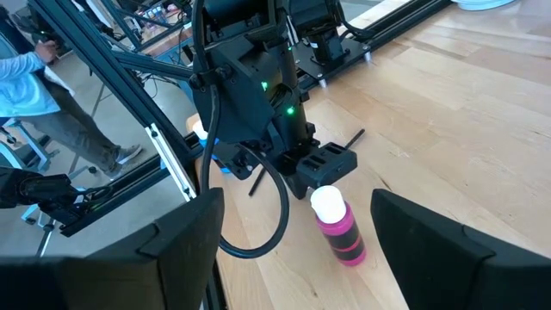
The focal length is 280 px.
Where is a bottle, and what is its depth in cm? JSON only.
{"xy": [337, 226], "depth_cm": 24.7}
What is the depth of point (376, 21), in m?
0.617
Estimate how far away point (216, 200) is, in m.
0.097
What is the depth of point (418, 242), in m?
0.077
